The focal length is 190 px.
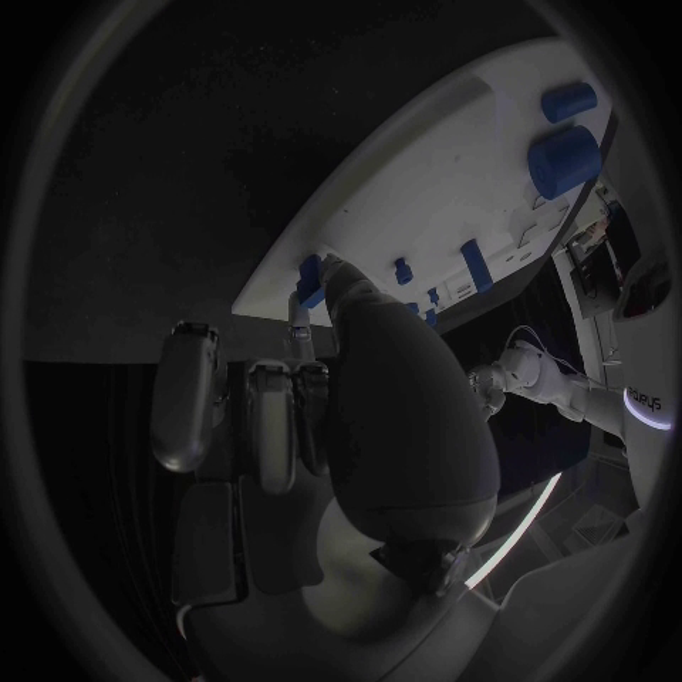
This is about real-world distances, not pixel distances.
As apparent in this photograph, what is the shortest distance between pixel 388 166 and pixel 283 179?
0.055m

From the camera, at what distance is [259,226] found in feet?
0.354

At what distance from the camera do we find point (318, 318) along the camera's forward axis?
0.796 ft

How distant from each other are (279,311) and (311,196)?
11.5 cm

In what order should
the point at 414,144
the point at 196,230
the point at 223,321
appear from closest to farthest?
the point at 414,144 < the point at 196,230 < the point at 223,321

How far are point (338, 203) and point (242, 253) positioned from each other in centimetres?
7.6

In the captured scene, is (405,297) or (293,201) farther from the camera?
(405,297)

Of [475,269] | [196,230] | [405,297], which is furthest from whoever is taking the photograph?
[405,297]

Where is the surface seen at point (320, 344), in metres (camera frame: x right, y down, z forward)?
(-0.031, 0.006, 0.354)

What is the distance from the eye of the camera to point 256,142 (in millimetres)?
66

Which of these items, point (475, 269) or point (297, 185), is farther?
point (475, 269)

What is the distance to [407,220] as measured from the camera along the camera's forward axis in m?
0.106

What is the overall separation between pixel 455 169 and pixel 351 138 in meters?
0.057

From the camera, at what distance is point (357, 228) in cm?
10.3

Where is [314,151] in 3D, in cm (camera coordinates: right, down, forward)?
(-1.1, -7.7, 7.8)

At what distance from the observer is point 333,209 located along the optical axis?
3.60 inches

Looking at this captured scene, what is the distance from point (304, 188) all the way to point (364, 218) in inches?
1.46

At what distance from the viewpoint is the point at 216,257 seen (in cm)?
11.6

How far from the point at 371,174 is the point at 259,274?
100mm

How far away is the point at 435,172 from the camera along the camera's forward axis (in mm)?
77

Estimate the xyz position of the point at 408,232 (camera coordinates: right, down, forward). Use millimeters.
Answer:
(48, -59, 116)

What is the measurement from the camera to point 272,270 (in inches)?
5.39

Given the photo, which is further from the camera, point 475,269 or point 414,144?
point 475,269
